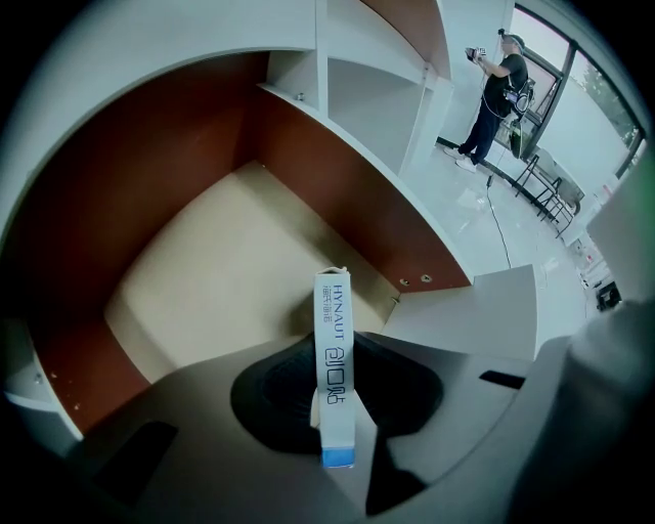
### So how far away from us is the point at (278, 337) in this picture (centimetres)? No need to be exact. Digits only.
15

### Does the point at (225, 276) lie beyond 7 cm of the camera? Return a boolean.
true

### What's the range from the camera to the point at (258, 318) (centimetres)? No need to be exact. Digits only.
15

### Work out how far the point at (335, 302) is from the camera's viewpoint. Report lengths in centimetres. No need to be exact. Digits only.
9

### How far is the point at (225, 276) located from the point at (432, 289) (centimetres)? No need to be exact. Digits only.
22

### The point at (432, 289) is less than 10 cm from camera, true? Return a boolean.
false

